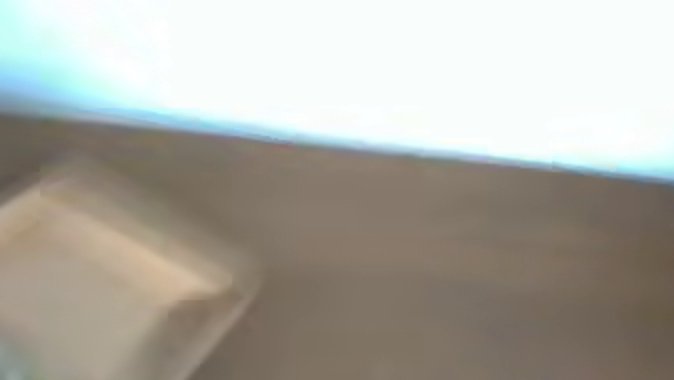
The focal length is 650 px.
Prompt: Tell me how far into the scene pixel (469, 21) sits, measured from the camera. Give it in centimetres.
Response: roughly 54.9 cm

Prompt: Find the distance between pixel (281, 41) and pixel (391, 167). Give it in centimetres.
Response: roughly 16.6 cm

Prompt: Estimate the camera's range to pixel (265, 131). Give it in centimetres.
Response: roughly 66.7 cm

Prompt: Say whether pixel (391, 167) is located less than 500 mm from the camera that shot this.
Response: no

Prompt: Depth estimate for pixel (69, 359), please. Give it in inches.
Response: roughly 20.5 in

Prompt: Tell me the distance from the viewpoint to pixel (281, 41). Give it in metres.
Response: roughly 0.596 m

